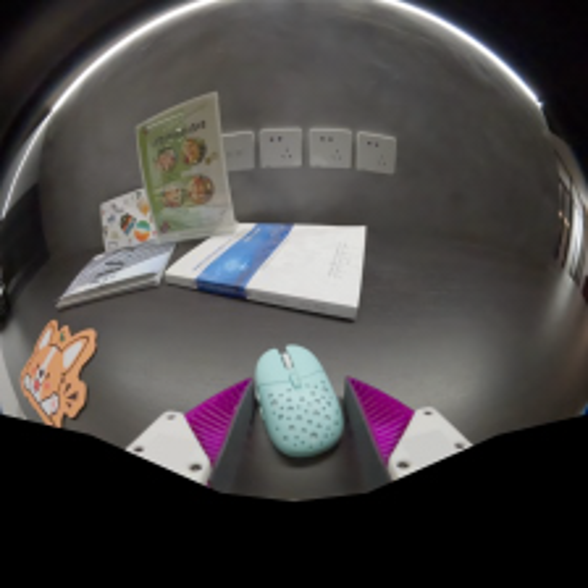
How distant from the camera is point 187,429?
84mm

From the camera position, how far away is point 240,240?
409 millimetres

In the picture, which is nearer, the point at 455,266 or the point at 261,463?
the point at 261,463

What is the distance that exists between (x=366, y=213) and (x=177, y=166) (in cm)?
42.4

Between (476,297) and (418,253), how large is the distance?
162 mm

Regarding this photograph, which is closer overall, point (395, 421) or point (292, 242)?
point (395, 421)

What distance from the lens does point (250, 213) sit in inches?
19.73

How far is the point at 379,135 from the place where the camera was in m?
0.374

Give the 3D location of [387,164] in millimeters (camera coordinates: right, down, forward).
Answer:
(200, -279, 408)

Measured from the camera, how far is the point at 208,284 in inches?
12.17

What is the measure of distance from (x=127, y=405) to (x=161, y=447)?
0.519 ft

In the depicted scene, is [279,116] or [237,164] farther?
[237,164]

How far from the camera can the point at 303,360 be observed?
0.585 feet

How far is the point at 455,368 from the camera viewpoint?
0.637ft

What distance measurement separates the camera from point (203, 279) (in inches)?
12.18

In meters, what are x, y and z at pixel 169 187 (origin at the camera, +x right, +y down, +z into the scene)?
(-0.265, -0.224, 0.396)

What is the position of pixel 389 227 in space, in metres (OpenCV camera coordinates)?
(0.225, -0.156, 0.494)

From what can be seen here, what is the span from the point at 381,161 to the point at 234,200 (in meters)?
0.339

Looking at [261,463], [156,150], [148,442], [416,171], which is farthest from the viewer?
[416,171]

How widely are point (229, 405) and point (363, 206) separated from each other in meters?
0.478

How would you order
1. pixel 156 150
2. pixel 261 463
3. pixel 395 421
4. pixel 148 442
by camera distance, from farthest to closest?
pixel 156 150, pixel 261 463, pixel 395 421, pixel 148 442

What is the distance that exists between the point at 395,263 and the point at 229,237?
312mm

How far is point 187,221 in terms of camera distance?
44.1 centimetres
